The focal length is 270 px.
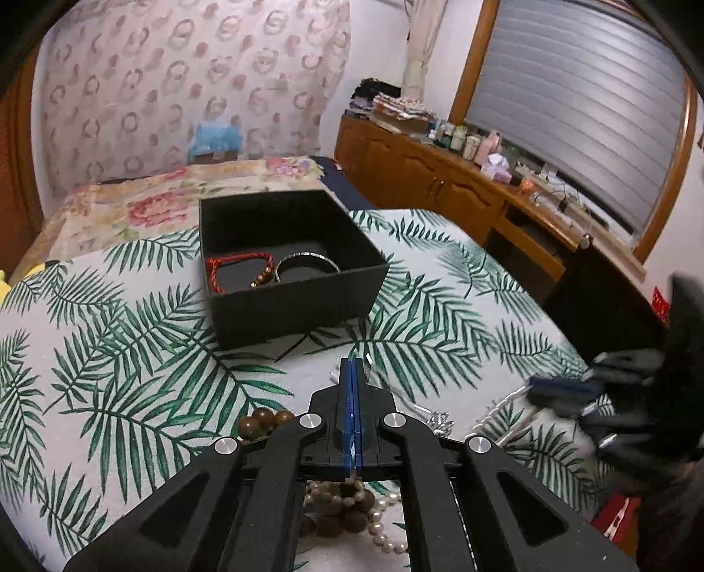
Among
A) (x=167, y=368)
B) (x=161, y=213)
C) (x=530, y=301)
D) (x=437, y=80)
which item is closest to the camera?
(x=167, y=368)

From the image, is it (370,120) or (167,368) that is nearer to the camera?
(167,368)

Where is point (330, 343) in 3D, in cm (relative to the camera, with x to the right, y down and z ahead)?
(-1.6, 3.3, 20.5)

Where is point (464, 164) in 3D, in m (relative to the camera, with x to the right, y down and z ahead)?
(0.588, -0.705, 1.204)

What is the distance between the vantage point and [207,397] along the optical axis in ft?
0.49

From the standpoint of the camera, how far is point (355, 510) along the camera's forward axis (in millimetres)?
111

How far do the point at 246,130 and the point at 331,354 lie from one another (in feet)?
6.50

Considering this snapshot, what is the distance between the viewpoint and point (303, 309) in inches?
7.27

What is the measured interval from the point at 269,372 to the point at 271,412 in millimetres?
38

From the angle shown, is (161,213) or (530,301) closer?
(530,301)

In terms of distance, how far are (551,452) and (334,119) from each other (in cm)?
231.4

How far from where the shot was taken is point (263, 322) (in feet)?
0.57

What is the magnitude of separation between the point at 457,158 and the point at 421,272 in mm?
1340

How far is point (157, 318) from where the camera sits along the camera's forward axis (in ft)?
0.58

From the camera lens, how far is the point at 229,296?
0.14 metres

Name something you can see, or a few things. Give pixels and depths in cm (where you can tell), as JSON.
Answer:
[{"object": "black open box", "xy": [291, 268], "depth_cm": 24.9}, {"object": "wooden cabinet", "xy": [443, 192], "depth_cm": 127.9}, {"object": "floral cover", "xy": [145, 202], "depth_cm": 78.6}, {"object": "red cord bracelet", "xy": [233, 268]}]

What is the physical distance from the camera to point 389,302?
0.25 meters

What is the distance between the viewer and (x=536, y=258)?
0.95 metres
